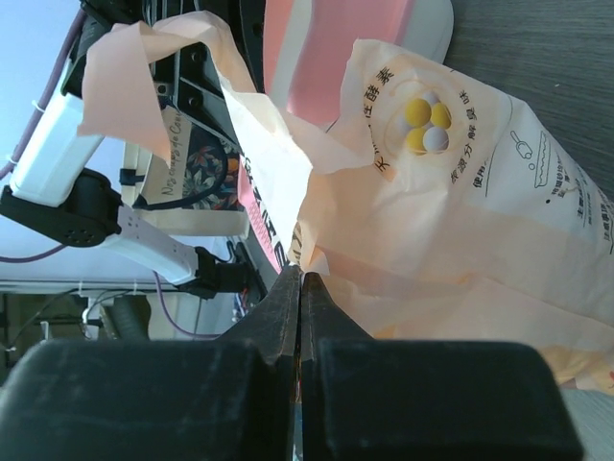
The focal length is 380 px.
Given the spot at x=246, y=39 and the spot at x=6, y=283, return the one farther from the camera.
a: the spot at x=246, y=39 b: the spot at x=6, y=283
b
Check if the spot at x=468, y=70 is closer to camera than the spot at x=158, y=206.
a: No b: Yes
b
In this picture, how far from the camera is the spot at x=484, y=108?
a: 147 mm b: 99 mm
a
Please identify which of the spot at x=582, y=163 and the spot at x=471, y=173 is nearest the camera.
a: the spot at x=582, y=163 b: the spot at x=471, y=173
b
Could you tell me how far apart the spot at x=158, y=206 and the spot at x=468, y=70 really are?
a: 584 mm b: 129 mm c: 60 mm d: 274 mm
a
